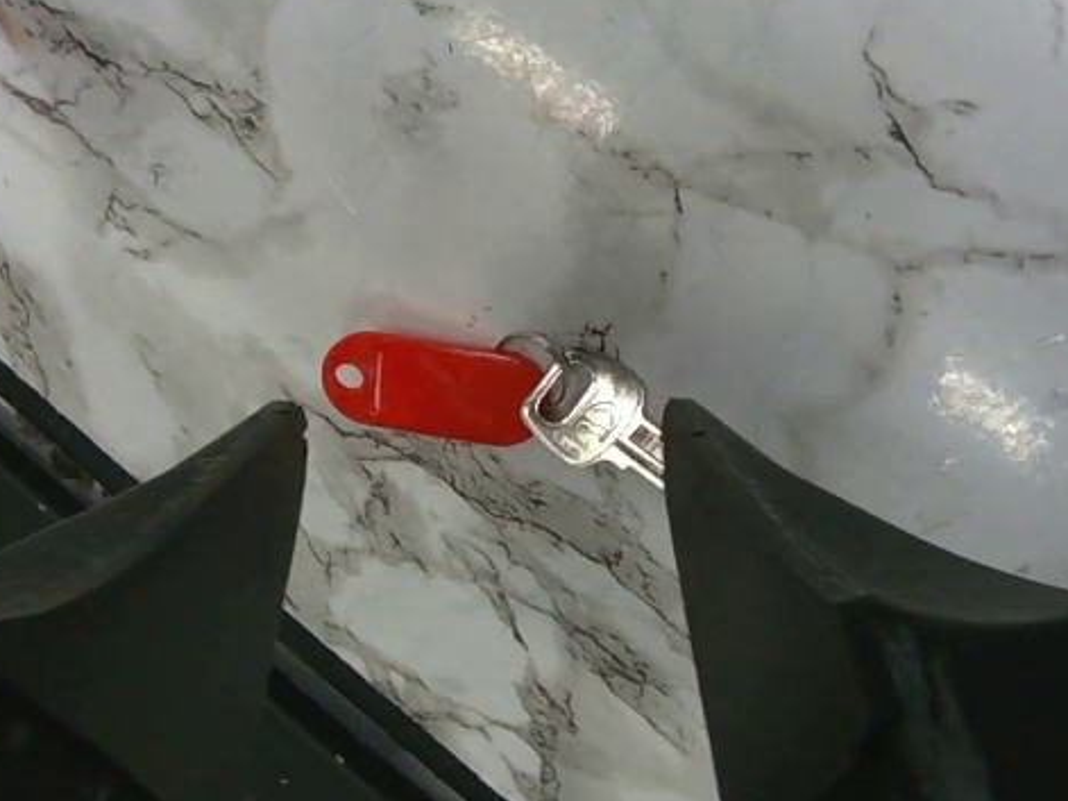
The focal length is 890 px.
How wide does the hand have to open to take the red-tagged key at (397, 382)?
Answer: Approximately 20 millimetres.
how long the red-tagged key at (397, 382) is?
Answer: Best guess, 45 millimetres.
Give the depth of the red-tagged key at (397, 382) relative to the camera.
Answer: It's 187 millimetres away.
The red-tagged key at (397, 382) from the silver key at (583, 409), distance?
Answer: My estimate is 40 millimetres.
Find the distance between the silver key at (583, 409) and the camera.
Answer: It's 178 millimetres away.
